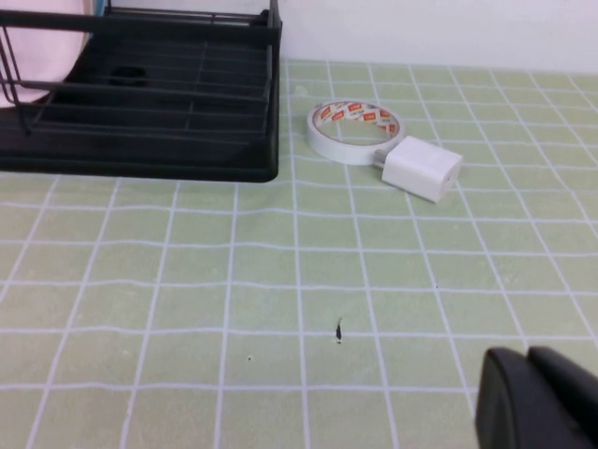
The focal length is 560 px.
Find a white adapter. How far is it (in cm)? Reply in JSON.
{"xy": [418, 167], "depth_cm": 46.1}
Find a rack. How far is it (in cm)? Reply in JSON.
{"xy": [110, 122], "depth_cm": 47.6}
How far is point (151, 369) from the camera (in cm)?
32.9
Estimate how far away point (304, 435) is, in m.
0.305
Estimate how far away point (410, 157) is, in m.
0.468
